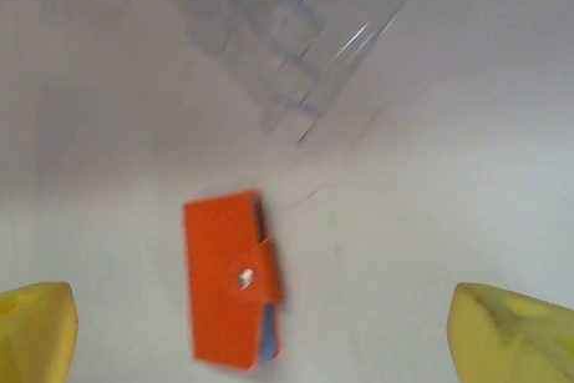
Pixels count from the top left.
Prompt: Depth estimate for the wallet, please. Answer in centimeters.
Response: Along the camera's viewing axis, the wallet is 29.8 centimetres out.

Prompt: What is the maximum extent of the wallet in centimeters?
Response: In real life, the wallet is about 10.1 centimetres long.

